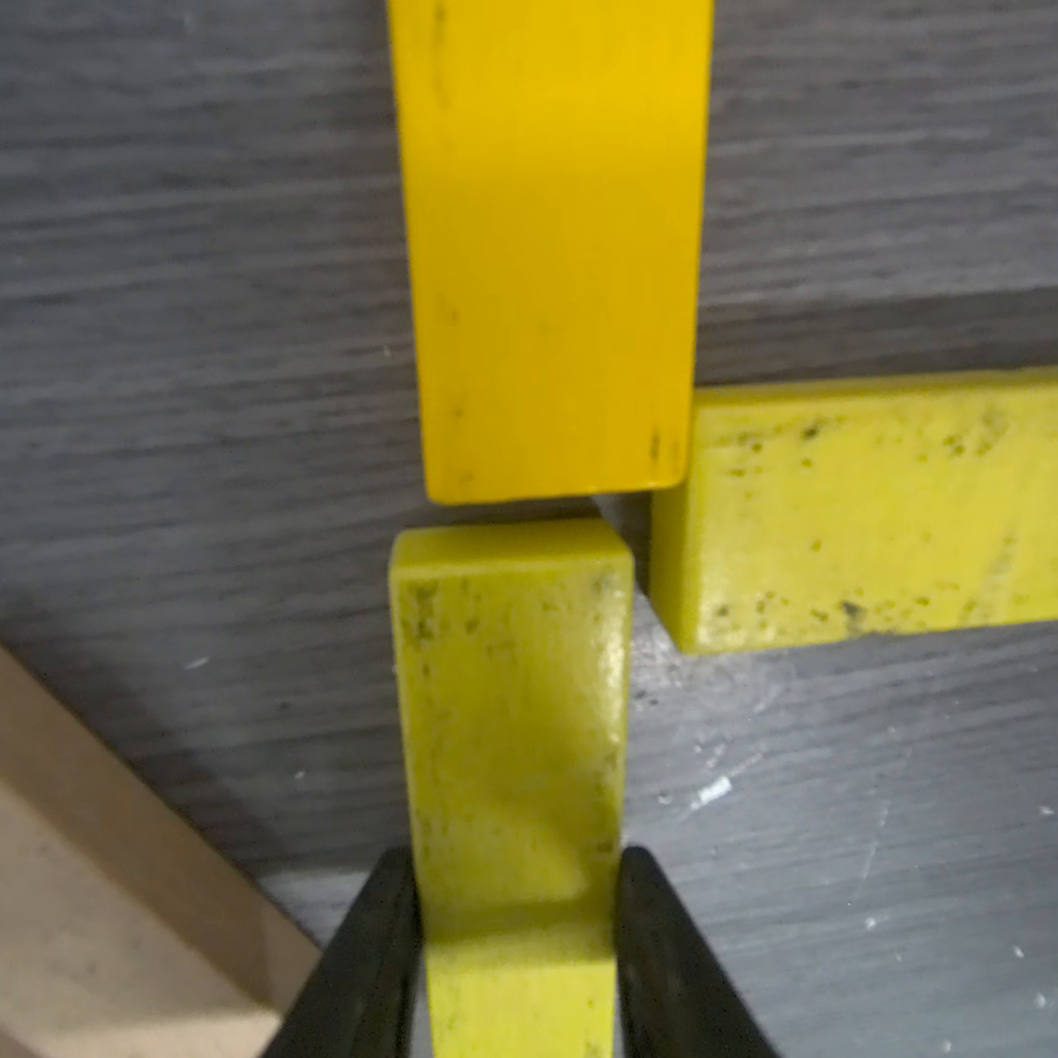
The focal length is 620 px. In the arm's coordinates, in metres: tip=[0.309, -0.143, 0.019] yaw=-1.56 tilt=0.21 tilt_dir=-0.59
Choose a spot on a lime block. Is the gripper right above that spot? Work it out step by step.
Lime block: at (512, 694)
Where the gripper would land: (503, 887)
Error right in the picture ≈ -0.001 m
Error up in the picture ≈ 0.039 m
Picture right, in the arm's axes = (cos(yaw), sin(yaw)) = (cos(-1.56), sin(-1.56)) = (0.011, -1.000)
Picture up, in the arm's axes = (-sin(yaw), cos(yaw)) = (1.000, 0.011)
Move = error right · picture right + error up · picture up = -0.001 · (0.011, -1.000) + 0.039 · (1.000, 0.011) = (0.039, 0.001) m
New position = tip + move = (0.309, -0.143) + (0.039, 0.001) = (0.348, -0.142) m
Distance to move = √(0.039² + 0.001²) = 0.039 m
Lined up (within 0.02 m)? 0.039 ≥ 0.02, so no
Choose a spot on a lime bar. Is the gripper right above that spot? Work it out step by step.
Lime bar: at (997, 502)
Where the gripper would land: (503, 887)
Error right in the picture ≈ 0.057 m
Error up in the picture ≈ 0.057 m
Picture right, in the arm's axes = (cos(yaw), sin(yaw)) = (cos(-1.56), sin(-1.56)) = (0.011, -1.000)
Picture up, in the arm's axes = (-sin(yaw), cos(yaw)) = (1.000, 0.011)
Move = error right · picture right + error up · picture up = 0.057 · (0.011, -1.000) + 0.057 · (1.000, 0.011) = (0.058, -0.056) m
New position = tip + move = (0.309, -0.143) + (0.058, -0.056) = (0.367, -0.199) m
Distance to move = √(0.058² + (-0.056)²) = 0.081 m
Lined up (within 0.02 m)? 0.081 ≥ 0.02, so no
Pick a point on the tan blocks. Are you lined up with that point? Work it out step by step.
Tan blocks: at (10, 847)
Where the gripper would land: (503, 887)
Error right in the picture ≈ -0.061 m
Error up in the picture ≈ 0.021 m
Picture right, in the arm's axes = (cos(yaw), sin(yaw)) = (cos(-1.56), sin(-1.56)) = (0.011, -1.000)
Picture up, in the arm's axes = (-sin(yaw), cos(yaw)) = (1.000, 0.011)
Move = error right · picture right + error up · picture up = -0.061 · (0.011, -1.000) + 0.021 · (1.000, 0.011) = (0.020, 0.061) m
New position = tip + move = (0.309, -0.143) + (0.020, 0.061) = (0.329, -0.082) m
Distance to move = √(0.020² + 0.061²) = 0.064 m
Lined up (within 0.02 m)? 0.064 ≥ 0.02, so no
